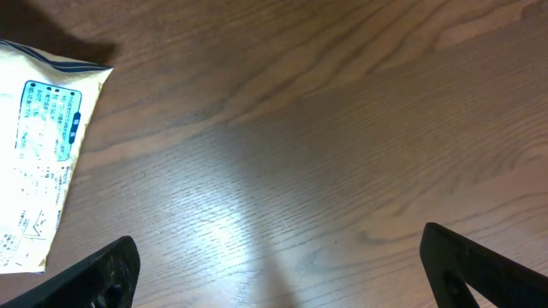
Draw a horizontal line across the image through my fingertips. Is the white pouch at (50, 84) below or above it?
above
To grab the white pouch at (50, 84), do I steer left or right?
left
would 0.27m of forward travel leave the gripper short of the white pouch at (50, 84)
no
